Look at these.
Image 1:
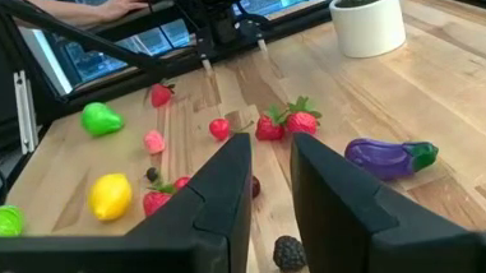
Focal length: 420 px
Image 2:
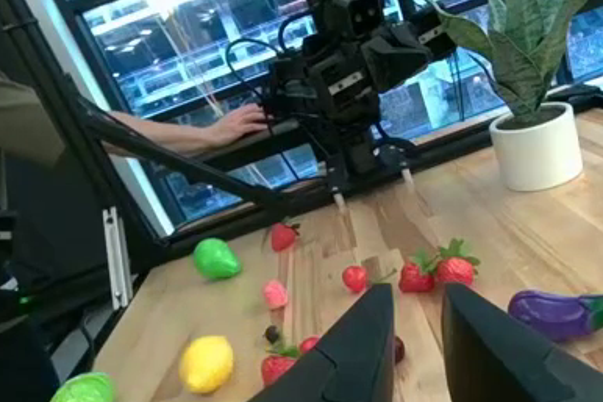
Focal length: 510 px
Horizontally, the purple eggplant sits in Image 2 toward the right.
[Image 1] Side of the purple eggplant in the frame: right.
